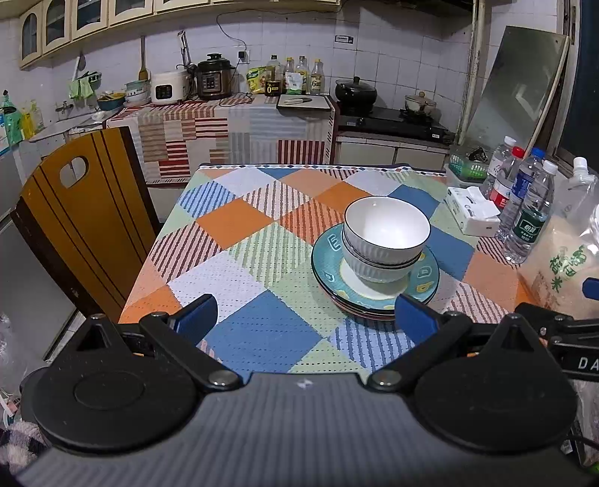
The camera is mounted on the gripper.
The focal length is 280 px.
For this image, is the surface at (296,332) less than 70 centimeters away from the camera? yes
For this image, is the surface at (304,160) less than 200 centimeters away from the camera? yes
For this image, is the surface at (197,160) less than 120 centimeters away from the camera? no
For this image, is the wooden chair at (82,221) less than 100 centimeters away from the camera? yes
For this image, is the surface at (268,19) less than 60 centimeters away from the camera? no
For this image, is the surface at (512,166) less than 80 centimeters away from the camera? yes
